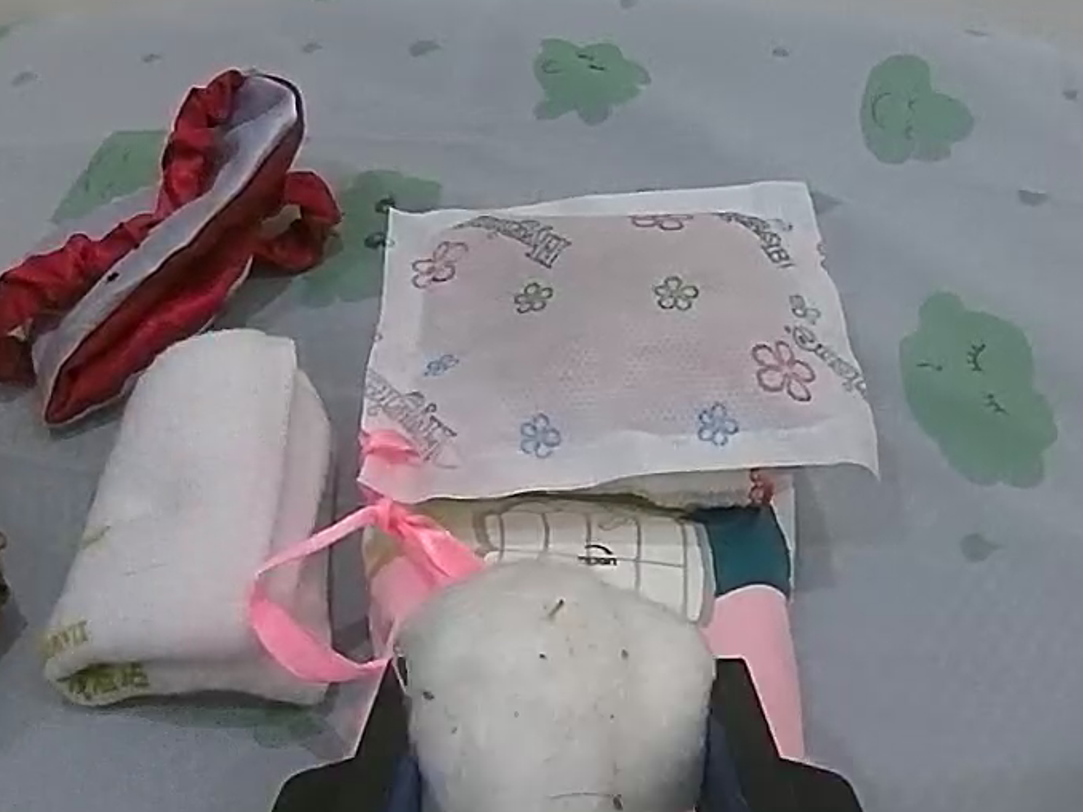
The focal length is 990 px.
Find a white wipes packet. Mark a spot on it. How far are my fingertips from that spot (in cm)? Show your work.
Where the fingertips would meet: at (575, 707), depth ~ 12.9 cm
White wipes packet: at (593, 341), depth ~ 19.1 cm
Forward = object depth - fingertip depth = 19.1 - 12.9 = 6.2 cm
Right of the fingertips ~ 0.4 cm
Down from the fingertips ~ -5.5 cm
Distance = sqrt(forward**2 + right**2 + down**2) = sqrt(6.2**2 + 0.4**2 + (-5.5)**2) = 8.3 cm
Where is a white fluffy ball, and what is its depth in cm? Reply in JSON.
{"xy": [558, 694], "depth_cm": 10.1}
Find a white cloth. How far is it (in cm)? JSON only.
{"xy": [221, 456], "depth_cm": 19.0}
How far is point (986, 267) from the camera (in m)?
0.286
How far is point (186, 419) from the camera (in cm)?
19.7
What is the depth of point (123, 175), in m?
0.338
